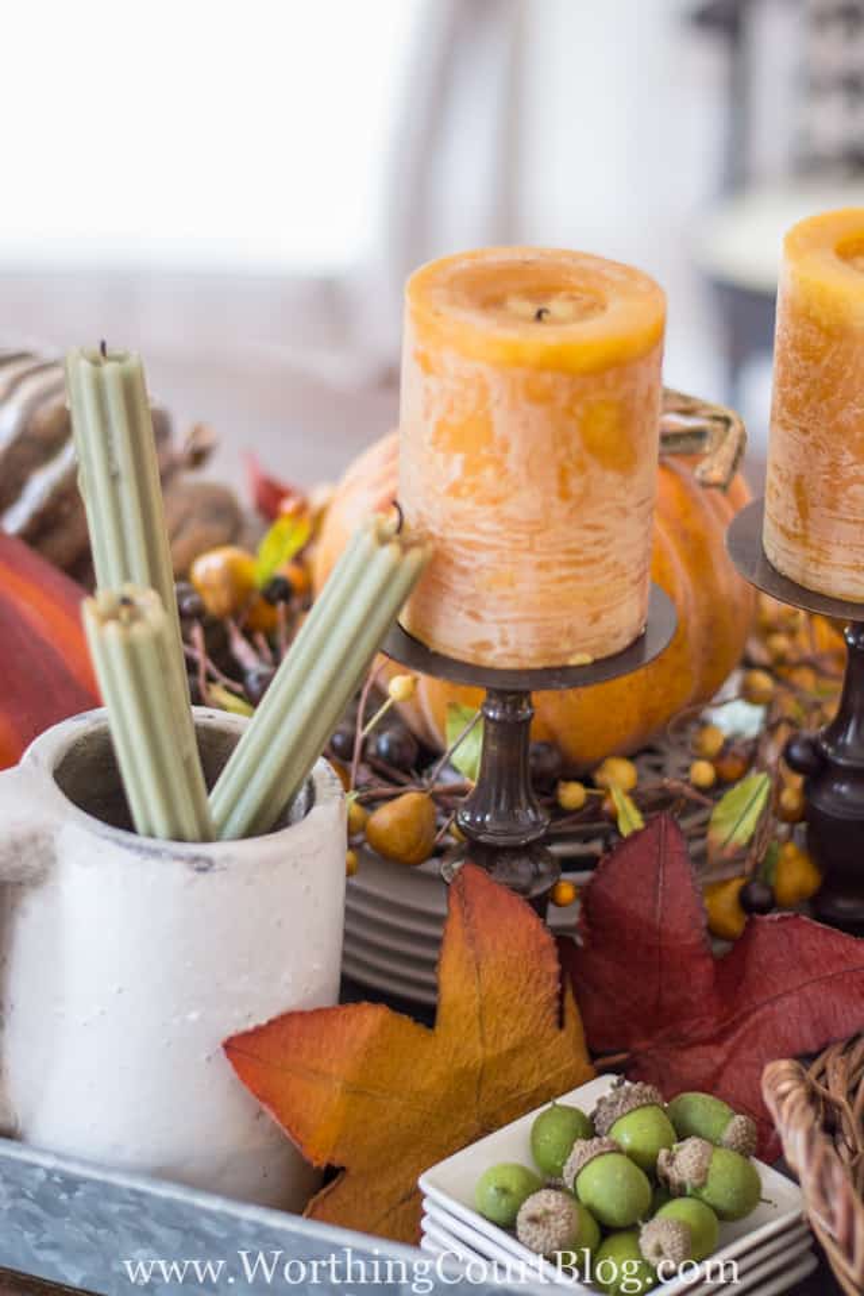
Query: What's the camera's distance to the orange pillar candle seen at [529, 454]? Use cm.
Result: It's about 71.1 cm away.
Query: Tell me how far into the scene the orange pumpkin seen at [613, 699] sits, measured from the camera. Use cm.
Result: Roughly 90.7 cm from the viewpoint.
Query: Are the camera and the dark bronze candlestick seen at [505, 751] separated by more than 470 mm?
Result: yes
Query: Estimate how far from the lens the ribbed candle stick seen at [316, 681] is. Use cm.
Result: The ribbed candle stick seen at [316, 681] sits about 69.7 cm away.
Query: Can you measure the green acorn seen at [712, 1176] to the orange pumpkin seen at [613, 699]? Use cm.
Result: Looks like 24.7 cm.
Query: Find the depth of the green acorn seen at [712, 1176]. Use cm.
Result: It's 69.0 cm away.
